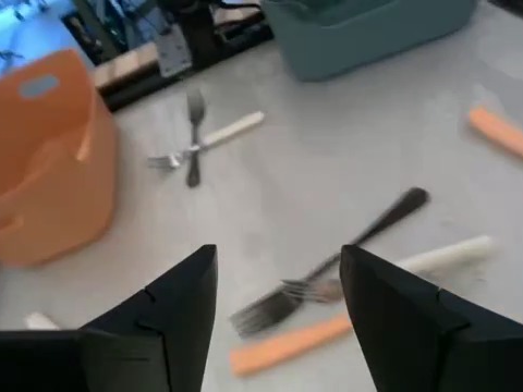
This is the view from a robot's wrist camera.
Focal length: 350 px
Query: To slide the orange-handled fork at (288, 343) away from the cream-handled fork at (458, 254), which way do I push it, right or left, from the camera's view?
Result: left
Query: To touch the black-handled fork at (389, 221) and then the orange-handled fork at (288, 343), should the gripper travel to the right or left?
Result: left
